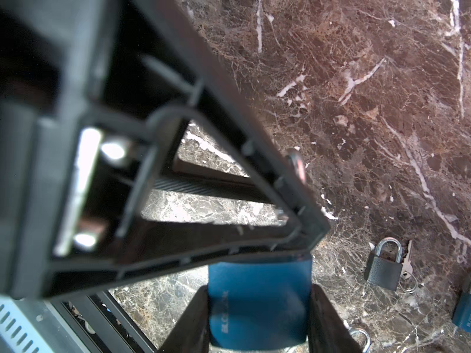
What is the distance between the camera and the blue padlock at <258, 308>? No need to be exact.
From the look of it, the blue padlock at <258, 308> is 8 centimeters from the camera.
